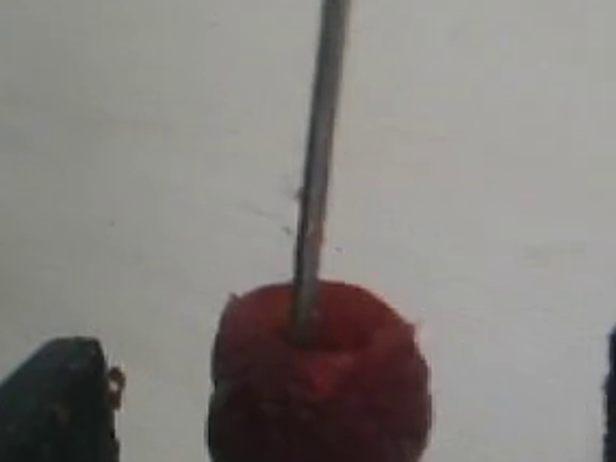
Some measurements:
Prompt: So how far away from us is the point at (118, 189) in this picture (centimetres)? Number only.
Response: 40.3

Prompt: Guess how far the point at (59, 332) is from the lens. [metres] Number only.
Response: 0.411

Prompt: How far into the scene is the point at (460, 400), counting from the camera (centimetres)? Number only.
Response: 29.8

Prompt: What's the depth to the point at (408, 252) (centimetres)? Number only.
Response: 31.6

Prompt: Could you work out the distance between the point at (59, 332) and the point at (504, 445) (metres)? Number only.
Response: 0.190

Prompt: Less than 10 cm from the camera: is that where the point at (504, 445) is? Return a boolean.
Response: False

